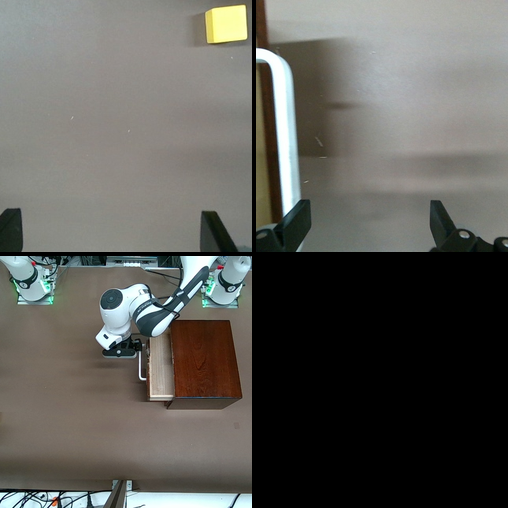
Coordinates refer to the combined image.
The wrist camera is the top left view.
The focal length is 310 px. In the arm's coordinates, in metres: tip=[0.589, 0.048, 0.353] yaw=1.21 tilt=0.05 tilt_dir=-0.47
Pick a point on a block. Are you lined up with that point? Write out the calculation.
Block: pixel (226, 25)
Going straight down, the gripper lands at: (126, 108)
Offset right in the image ≈ 0.147 m
Offset up in the image ≈ 0.131 m
Image right, in the arm's axes = (cos(yaw), sin(yaw)) = (cos(1.21), sin(1.21)) = (0.353, 0.936)
Image up, in the arm's axes = (-sin(yaw), cos(yaw)) = (-0.936, 0.353)
Move = offset right × image right + offset up × image up = 0.147 × (0.353, 0.936) + 0.131 × (-0.936, 0.353) = (-0.071, 0.184) m
New position = tip + move = (0.589, 0.048) + (-0.071, 0.184) = (0.518, 0.232) m
Distance to move = √((-0.071)² + 0.184²) = 0.197 m
Lined up (within 0.02 m)? 0.197 ≥ 0.02, so no
